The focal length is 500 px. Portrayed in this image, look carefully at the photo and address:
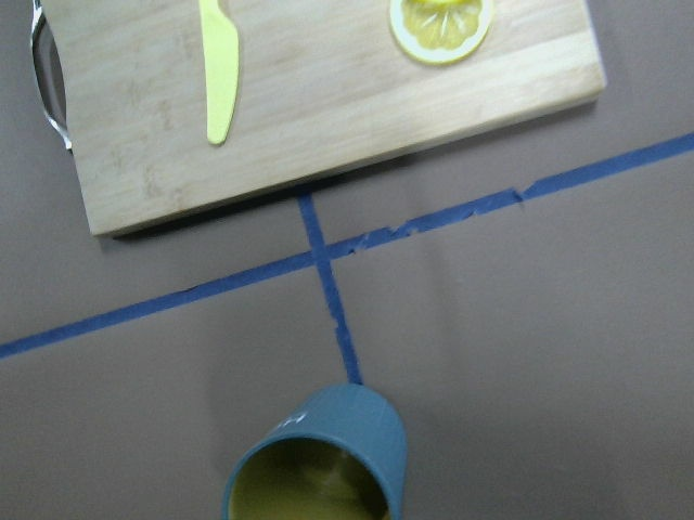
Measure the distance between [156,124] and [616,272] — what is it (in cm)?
29.9

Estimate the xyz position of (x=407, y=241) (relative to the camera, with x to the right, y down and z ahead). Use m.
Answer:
(0.037, -0.011, 0.314)

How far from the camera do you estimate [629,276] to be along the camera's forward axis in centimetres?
29.3

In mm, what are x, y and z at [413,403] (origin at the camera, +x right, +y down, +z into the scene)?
(41, 91, 315)

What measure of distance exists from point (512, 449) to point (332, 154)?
0.211 m

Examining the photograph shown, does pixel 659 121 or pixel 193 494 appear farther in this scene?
pixel 193 494

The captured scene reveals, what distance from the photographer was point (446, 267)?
311 mm

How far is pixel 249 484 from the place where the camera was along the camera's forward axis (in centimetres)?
27.3

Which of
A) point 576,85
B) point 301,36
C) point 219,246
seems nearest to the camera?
point 576,85

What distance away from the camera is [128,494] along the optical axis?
0.348m

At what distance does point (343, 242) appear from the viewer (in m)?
0.321

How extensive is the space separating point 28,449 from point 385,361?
0.269 meters

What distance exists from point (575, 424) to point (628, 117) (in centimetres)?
18.4

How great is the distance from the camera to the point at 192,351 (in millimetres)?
339

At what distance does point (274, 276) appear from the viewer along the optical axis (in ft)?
1.079

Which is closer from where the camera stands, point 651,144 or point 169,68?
point 651,144

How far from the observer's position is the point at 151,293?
34.4 centimetres

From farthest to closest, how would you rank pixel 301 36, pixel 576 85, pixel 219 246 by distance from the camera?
1. pixel 219 246
2. pixel 301 36
3. pixel 576 85

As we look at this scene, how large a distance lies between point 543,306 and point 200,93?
252 millimetres

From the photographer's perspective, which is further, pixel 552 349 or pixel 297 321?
pixel 297 321

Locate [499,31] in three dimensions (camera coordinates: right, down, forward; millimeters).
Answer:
(87, -131, 290)

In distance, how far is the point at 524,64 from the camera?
11.33 inches
